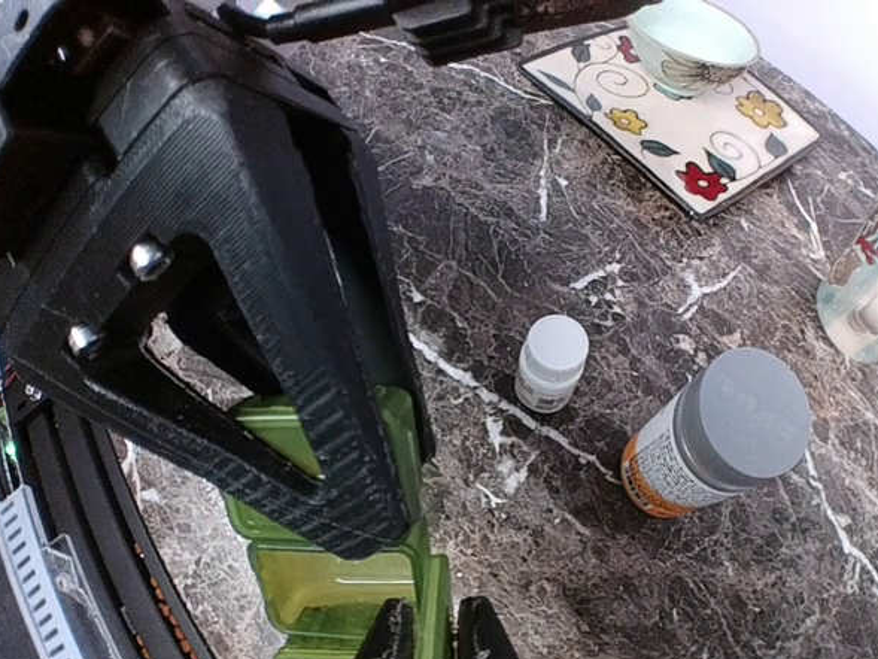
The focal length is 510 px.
**Question:** If the mug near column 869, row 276 tows the white bottle near column 555, row 351 behind it, which way is the pair heading in the image, left or right?
**Answer:** Right

**Question:** Which half, bottom or top, does the mug occupy after the frame is given a three-quarter turn clockwise?
**Answer:** Top

